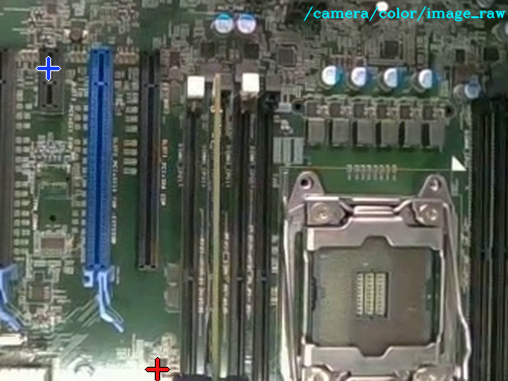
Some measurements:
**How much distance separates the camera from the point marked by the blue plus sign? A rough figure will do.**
24cm

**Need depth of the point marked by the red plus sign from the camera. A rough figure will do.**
25cm

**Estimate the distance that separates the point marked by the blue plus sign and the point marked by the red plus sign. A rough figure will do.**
13cm

